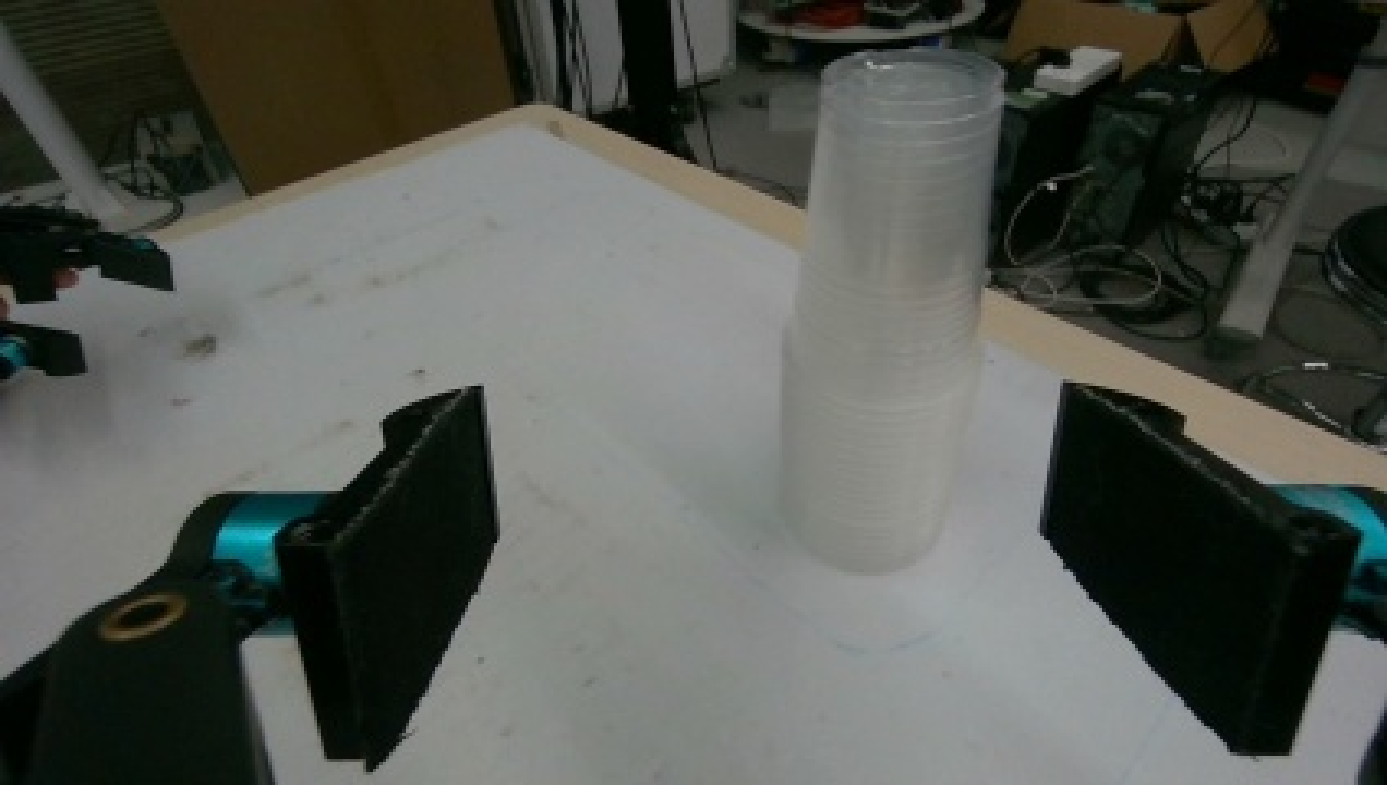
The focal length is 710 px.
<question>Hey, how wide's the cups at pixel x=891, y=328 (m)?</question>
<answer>about 0.059 m</answer>
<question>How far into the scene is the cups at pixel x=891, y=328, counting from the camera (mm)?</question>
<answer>about 217 mm</answer>
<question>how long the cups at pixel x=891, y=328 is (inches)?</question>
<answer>about 7.4 in</answer>
